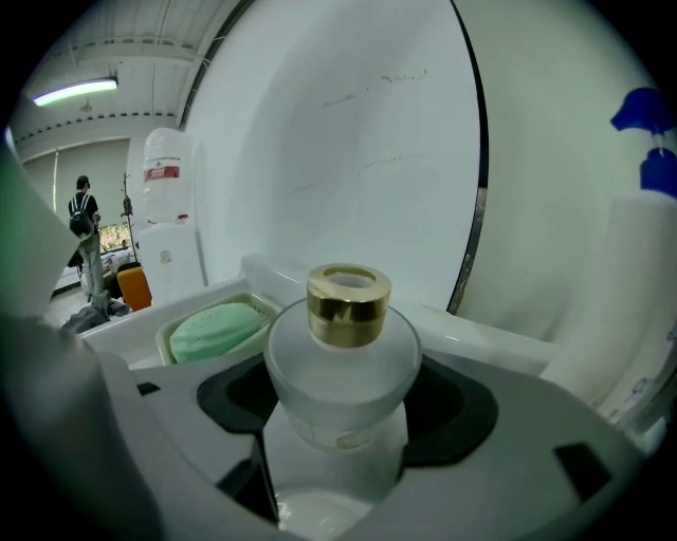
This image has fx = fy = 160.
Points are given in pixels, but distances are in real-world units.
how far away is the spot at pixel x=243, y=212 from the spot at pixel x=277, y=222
Around 131 millimeters
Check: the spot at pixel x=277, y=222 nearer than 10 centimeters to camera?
Nope
